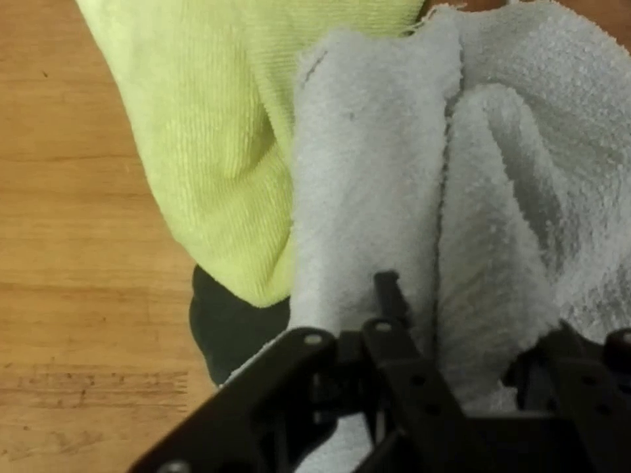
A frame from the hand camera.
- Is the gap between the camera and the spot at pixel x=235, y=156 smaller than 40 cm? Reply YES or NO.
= YES
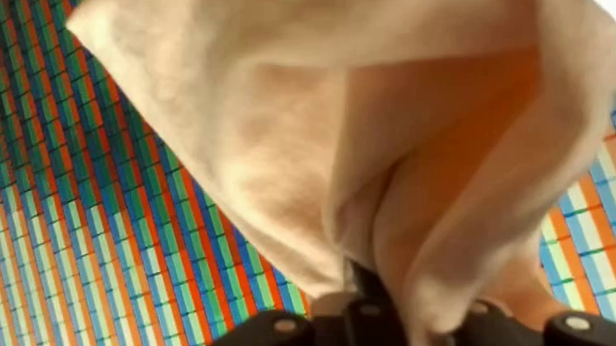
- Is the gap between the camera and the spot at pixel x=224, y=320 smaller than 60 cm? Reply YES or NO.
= NO
